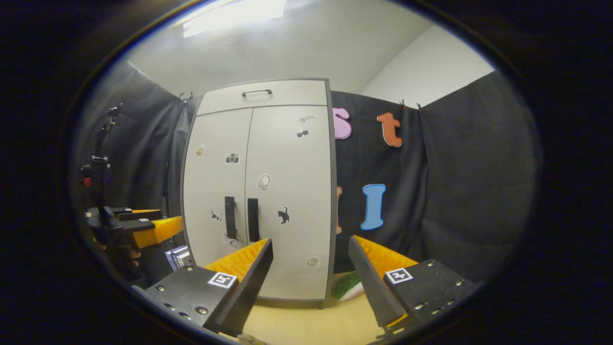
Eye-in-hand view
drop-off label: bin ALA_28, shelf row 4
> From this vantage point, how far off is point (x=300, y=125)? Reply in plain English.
Maybe 18.6 inches.
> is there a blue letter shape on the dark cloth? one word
Yes
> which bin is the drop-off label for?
Bin ALA_28
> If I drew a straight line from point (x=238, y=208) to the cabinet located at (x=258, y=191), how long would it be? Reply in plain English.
About 3.5 inches apart.
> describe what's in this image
A fisheye view past two gripper jaws shows a light two-door cabinet with stickers on it, with dark cloth and colorful letter shapes to its right.
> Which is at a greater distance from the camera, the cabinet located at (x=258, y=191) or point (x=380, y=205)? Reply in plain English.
Point (x=380, y=205), I'd say.
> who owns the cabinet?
Can't tell who owns it from the photo.
